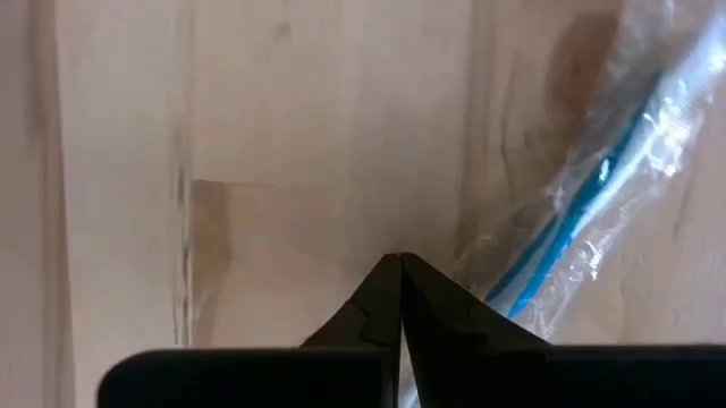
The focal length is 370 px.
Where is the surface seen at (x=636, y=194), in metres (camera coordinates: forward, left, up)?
(0.090, -0.066, 0.002)

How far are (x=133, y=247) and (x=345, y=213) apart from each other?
0.058 meters

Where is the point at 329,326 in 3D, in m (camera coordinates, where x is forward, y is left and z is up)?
(0.064, 0.007, -0.021)

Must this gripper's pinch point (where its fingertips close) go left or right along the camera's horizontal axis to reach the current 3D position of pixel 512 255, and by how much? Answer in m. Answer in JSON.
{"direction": "right", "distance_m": 0.026}

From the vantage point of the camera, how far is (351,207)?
0.306 ft

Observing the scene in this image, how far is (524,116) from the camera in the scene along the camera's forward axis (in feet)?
0.287

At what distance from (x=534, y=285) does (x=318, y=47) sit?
0.080m

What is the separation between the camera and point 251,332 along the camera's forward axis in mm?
102

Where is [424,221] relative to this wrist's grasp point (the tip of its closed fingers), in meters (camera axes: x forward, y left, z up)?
(-0.016, -0.003, 0.014)

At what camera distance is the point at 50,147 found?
9.2cm

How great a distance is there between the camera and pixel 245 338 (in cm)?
10.2

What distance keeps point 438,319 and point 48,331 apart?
11.1cm

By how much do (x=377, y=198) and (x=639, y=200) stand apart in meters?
0.065

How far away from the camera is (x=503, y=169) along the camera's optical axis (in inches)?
3.55

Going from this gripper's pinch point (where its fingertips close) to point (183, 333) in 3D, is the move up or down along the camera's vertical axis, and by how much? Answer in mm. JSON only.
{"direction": "down", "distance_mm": 18}

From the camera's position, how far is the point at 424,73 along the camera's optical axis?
8.6 cm

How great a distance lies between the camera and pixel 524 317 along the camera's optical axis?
98 millimetres

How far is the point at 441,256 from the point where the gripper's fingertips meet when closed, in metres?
0.017

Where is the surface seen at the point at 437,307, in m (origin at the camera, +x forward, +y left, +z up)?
(0.071, -0.013, -0.020)

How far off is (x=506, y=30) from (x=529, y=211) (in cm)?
4.3

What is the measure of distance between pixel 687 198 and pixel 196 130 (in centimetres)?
12.3

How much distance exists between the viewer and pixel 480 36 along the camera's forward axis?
0.084 meters
